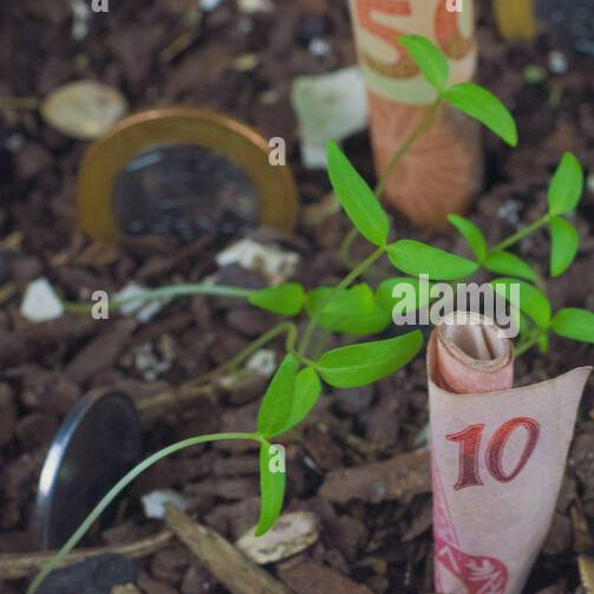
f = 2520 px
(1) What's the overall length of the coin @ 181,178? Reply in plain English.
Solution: Probably 2.8 cm.
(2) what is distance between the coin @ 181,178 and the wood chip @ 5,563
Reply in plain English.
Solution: 6.0 cm or so.
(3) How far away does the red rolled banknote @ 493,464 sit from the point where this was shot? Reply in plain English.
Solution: I'd say 27.1 cm.
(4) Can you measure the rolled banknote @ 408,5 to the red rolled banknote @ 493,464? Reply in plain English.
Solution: approx 6.6 cm
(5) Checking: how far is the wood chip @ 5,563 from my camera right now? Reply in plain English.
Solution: I'd say 30.1 cm.
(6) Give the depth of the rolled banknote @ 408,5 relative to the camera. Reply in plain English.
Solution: Approximately 30.7 cm.
